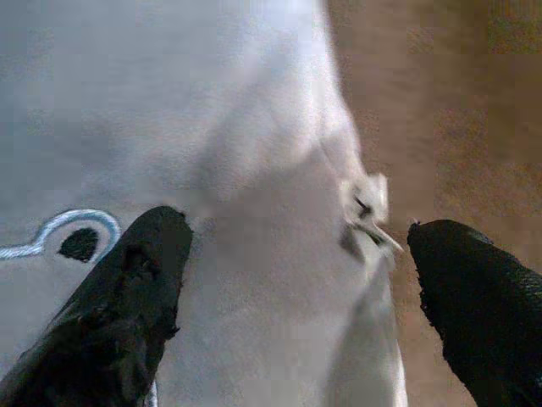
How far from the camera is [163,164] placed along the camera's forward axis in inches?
3.90

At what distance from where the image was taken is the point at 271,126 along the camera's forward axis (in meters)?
0.11

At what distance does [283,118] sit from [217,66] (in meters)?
0.03

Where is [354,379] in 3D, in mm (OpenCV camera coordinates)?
(23, 50, 96)

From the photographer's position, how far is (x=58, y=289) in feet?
0.29

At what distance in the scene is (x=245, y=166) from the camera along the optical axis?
0.10 metres

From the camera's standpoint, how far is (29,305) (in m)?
0.09

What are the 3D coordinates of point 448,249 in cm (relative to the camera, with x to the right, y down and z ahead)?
(4.3, 1.2, 8.3)

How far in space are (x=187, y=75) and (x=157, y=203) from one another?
39 millimetres

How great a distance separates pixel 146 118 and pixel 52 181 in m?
0.03

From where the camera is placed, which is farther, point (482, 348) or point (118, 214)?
point (118, 214)

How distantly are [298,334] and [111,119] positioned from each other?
8.0 centimetres

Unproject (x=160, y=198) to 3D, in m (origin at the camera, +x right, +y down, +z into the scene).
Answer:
(-0.033, 0.000, 0.100)

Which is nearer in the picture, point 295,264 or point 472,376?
point 472,376

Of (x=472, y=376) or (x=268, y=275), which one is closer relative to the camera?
(x=472, y=376)

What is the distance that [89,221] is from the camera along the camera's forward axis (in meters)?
0.09

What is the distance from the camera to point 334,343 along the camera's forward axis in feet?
0.32

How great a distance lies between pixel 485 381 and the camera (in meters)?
0.07

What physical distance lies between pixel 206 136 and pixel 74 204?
0.135 feet

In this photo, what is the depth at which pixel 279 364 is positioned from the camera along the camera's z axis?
9.4 centimetres

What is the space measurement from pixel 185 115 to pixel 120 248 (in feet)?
0.15
